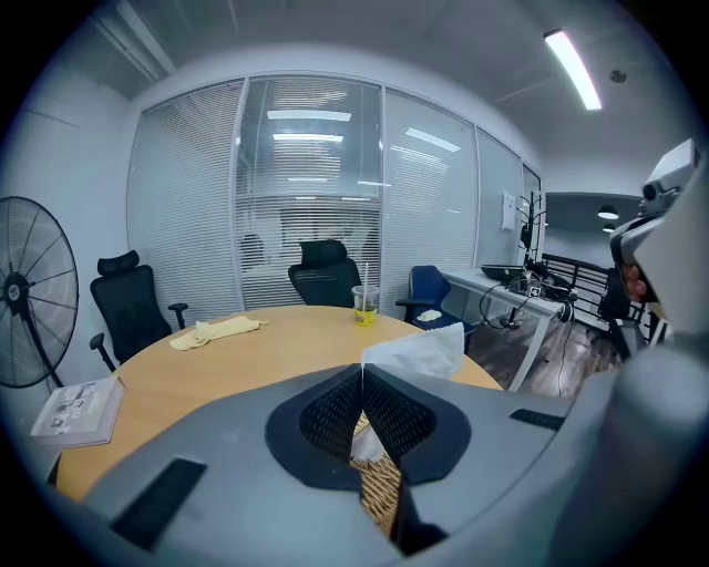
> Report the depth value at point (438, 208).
131.6 cm
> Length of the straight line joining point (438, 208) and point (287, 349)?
151.7 cm
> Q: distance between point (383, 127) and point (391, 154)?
23.6 cm
